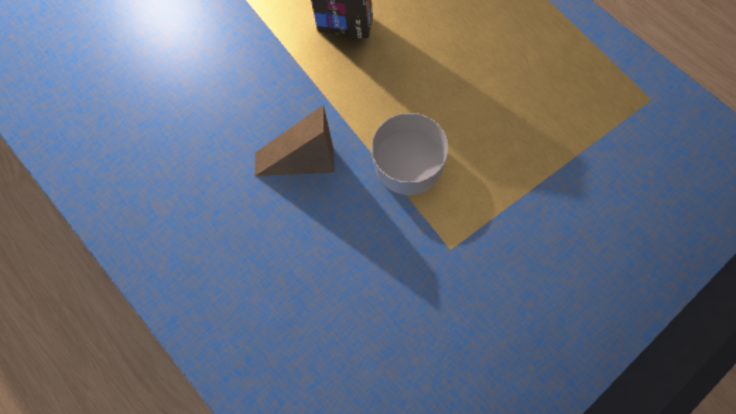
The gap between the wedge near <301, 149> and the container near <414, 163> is 65 mm.
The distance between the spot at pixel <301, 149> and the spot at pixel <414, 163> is 198 mm.
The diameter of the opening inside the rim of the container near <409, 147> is 118 mm.
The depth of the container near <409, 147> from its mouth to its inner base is 57 mm.
